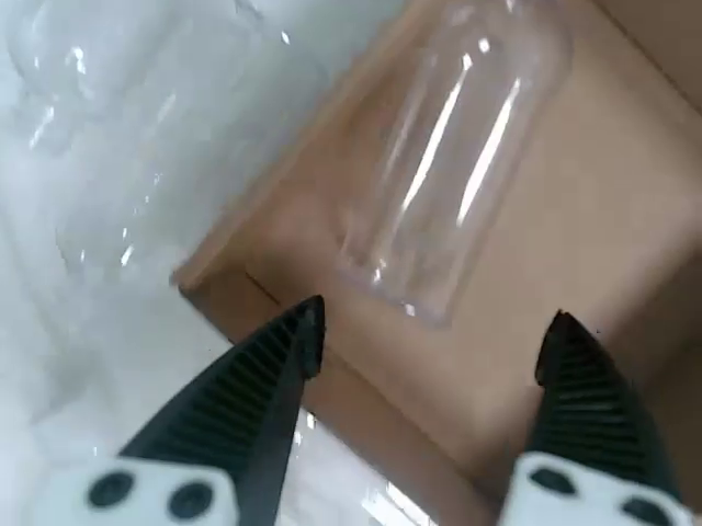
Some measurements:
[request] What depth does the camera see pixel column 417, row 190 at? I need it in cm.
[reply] 18 centimeters
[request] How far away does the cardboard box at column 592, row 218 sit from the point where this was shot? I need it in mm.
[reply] 182 millimeters
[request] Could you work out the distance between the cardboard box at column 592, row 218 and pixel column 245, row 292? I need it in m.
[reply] 0.13 meters
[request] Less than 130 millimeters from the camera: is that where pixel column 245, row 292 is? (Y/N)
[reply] N
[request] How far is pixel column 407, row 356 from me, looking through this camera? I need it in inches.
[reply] 7 inches
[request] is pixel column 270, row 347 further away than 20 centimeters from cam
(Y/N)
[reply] N
